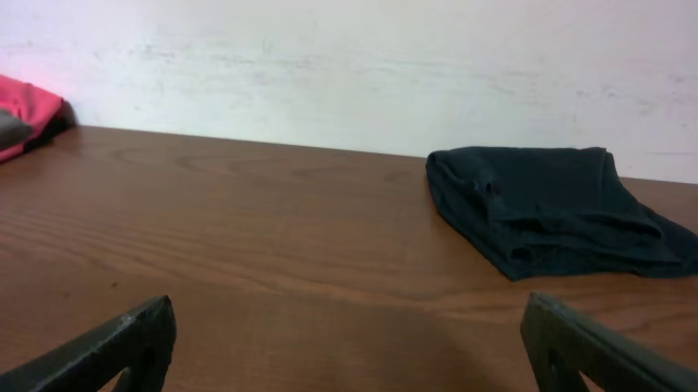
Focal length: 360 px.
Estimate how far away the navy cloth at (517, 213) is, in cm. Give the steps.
Physical size: about 27.2 cm
Edges: (440, 213), (656, 213)
Size in pixels = 656 - 440 = 216 px
Depth = focal length * physical size / size in pixels = 360 * 27.2 / 216 = 45.3 cm
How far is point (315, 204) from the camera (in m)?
0.47
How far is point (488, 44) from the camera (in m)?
0.51
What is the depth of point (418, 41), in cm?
52.4
